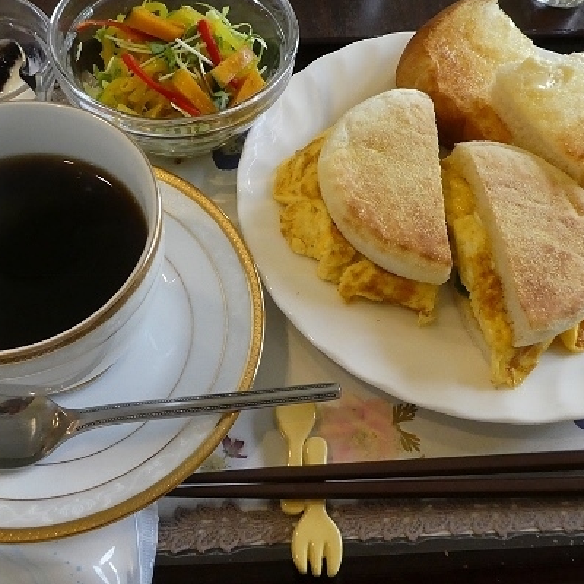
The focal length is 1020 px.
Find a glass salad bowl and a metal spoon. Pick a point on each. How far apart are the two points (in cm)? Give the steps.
Glass salad bowl: at (174, 47), depth ≈ 44.6 cm
Metal spoon: at (57, 424), depth ≈ 32.5 cm
Offset in the image plane ≈ 14.4 cm
Depth offset = 44.6 - 32.5 = 12.1 cm
Total distance = sqrt(offset in the image plane^2 + depth offset^2) = sqrt(14.4^2 + 12.1^2) = 18.8 cm
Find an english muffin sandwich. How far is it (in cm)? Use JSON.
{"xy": [524, 256], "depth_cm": 38.0}
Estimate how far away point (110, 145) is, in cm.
32.9
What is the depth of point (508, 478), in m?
0.346
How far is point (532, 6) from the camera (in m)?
0.514
